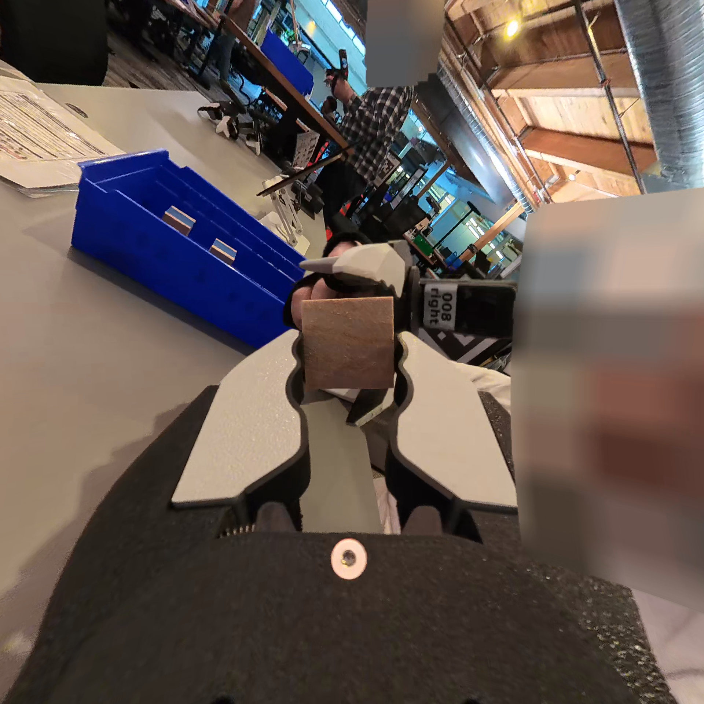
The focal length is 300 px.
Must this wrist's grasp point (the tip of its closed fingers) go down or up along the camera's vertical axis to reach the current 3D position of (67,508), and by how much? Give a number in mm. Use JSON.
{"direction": "down", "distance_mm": 119}

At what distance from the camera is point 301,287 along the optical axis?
0.831ft

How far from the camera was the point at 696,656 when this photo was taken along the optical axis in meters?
0.23

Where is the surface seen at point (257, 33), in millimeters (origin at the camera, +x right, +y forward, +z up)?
(-1371, 4290, 4631)

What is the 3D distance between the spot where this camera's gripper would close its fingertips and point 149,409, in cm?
25.8

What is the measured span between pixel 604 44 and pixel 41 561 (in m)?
5.23

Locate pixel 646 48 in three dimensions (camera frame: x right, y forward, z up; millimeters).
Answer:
(1883, 1886, 1937)

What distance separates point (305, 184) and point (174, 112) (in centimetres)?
86.5

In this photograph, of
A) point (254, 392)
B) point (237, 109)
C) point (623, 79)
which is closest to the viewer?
point (254, 392)

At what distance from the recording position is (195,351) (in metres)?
0.38

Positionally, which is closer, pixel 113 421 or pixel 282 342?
pixel 282 342

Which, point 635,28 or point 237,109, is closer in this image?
point 237,109

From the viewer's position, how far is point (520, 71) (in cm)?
429.4

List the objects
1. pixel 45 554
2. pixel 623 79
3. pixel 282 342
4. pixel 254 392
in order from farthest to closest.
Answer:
pixel 623 79 → pixel 45 554 → pixel 282 342 → pixel 254 392

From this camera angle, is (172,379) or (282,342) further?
(172,379)

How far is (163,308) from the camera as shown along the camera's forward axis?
389mm

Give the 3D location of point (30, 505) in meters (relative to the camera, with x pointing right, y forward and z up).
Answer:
(-0.217, 0.199, -0.104)

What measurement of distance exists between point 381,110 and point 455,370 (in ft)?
7.62

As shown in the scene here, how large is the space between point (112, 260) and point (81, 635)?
0.44m

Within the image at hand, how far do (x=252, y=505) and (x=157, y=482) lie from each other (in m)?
0.02

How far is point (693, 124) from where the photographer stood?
2073 millimetres

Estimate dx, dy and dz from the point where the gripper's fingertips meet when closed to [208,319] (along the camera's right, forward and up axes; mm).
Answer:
(-203, 277, 38)

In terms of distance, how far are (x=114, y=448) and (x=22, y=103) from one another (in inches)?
23.16

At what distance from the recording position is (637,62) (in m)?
2.00

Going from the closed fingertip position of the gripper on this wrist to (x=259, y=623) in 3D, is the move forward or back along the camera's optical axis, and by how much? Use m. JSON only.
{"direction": "back", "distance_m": 0.102}

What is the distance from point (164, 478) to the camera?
65 mm

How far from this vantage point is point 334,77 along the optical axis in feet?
6.64
